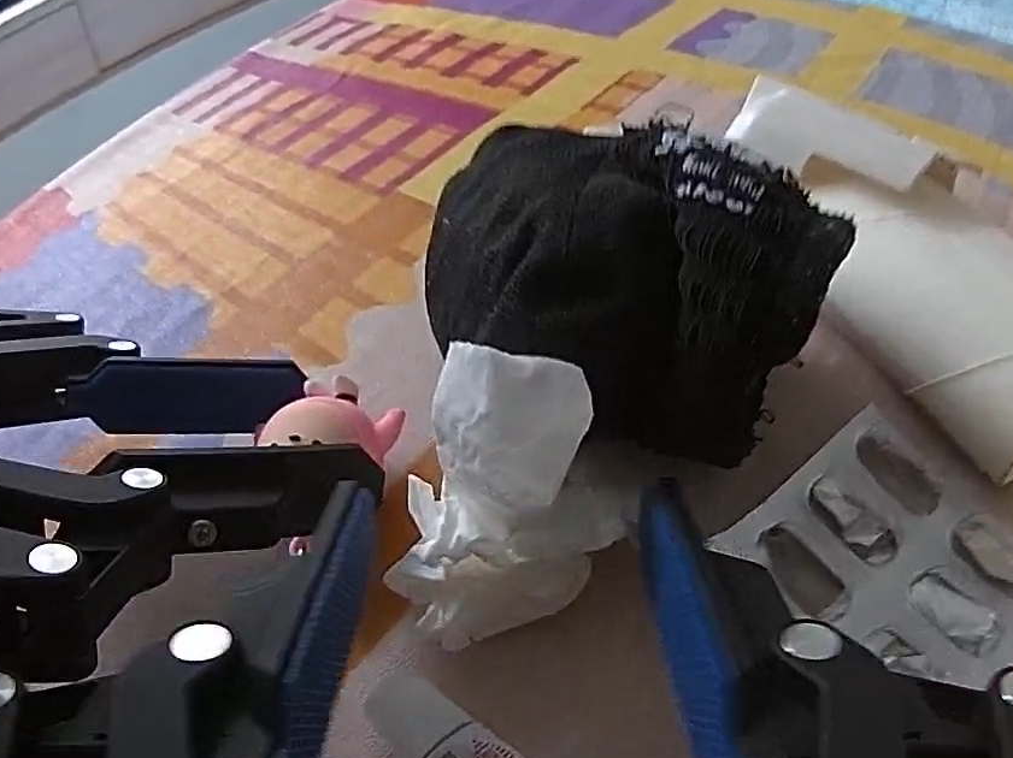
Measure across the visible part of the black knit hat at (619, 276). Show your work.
Actual size ≈ 4.3 cm
Opposite edges: (578, 365), (687, 133)
Size in pixels = √((687 − 578)² + (365 − 133)²) = 256 px
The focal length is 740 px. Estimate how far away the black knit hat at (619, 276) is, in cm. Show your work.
Distance from the camera = focal length × actual size / size in pixels = 740 × 4.3 / 256 = 12.4 cm
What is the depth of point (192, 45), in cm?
132.1
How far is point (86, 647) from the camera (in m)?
0.079
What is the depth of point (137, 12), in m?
1.207
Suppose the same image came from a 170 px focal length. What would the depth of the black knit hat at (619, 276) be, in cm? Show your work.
Distance from the camera = focal length × actual size / size in pixels = 170 × 4.3 / 256 = 2.9 cm
